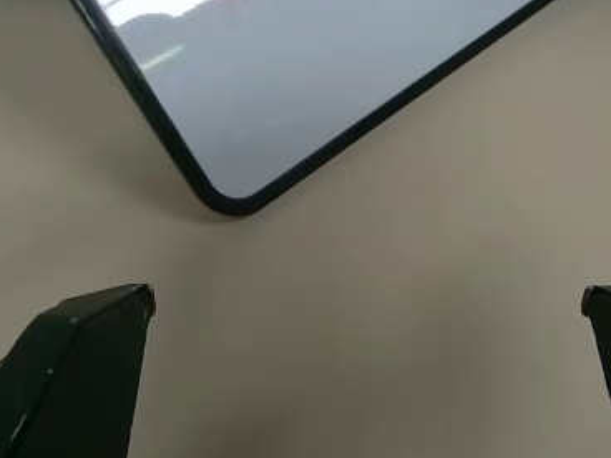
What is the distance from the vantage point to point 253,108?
0.18 meters

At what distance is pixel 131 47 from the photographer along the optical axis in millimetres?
162

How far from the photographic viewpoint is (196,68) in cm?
16.9

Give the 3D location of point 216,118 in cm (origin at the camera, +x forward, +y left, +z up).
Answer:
(17.2, 2.3, 2.8)

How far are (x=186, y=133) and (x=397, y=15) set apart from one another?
0.07 meters

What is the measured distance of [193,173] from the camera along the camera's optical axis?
0.17 m

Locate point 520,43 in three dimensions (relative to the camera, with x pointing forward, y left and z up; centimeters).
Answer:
(22.6, -7.4, 6.3)

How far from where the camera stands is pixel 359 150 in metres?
0.20

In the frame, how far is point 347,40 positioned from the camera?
0.620 feet

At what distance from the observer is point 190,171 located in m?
0.17

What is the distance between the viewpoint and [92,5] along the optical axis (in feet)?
0.52

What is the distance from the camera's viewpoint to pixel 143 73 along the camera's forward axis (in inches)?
6.42

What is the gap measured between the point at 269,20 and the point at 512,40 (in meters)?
0.09

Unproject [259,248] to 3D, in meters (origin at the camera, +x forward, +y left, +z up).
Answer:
(0.177, 0.012, -0.005)

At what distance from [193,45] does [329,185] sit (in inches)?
2.11
